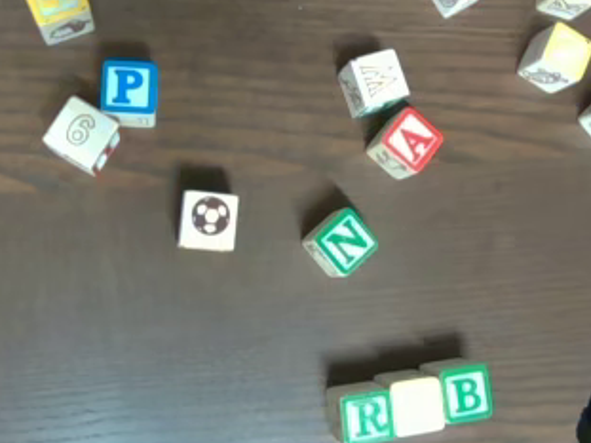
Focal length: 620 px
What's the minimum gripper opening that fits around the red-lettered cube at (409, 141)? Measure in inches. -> 1.5 in
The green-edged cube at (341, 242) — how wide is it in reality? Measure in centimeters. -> Approximately 3.4 cm.
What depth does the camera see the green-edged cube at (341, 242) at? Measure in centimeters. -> Around 35.3 cm.
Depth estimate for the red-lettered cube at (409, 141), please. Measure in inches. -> Somewhere near 14.4 in.
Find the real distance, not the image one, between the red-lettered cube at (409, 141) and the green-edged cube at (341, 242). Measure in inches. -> ~2.9 in
